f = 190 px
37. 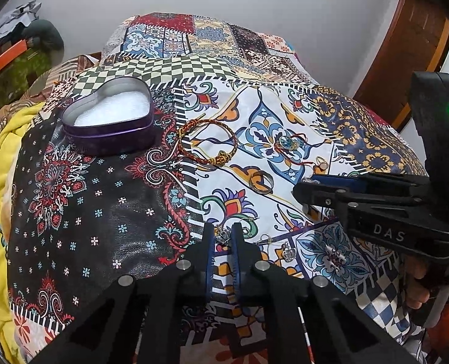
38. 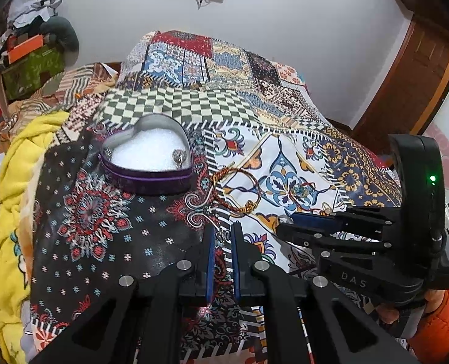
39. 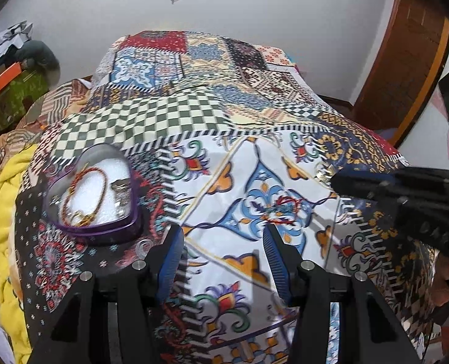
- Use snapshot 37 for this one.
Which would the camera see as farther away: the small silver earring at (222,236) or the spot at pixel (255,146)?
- The spot at pixel (255,146)
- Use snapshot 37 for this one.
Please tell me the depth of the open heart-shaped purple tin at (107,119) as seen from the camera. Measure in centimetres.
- 14.3 cm
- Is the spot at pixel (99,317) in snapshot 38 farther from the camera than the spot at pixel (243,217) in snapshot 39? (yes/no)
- No
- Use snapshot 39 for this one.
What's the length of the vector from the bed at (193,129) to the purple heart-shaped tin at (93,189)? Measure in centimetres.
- 12.6 cm
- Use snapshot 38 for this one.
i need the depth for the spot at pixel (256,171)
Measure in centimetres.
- 23.9 cm
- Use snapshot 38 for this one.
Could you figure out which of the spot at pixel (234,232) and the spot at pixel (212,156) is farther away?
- The spot at pixel (212,156)
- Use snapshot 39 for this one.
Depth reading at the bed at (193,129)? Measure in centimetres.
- 20.7 cm
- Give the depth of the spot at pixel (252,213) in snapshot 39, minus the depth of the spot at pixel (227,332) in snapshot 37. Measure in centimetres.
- 10.0 cm
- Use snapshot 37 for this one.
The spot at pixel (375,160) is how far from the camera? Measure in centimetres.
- 17.9 cm
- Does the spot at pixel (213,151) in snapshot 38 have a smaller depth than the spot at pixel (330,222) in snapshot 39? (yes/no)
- No
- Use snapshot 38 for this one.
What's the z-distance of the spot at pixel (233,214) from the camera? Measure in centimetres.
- 18.7 cm
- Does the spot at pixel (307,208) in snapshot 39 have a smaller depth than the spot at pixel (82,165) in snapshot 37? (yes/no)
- No
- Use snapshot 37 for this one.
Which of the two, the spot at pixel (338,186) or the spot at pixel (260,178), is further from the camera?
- The spot at pixel (260,178)
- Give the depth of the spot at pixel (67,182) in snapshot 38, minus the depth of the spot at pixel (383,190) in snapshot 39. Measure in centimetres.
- 7.2 cm
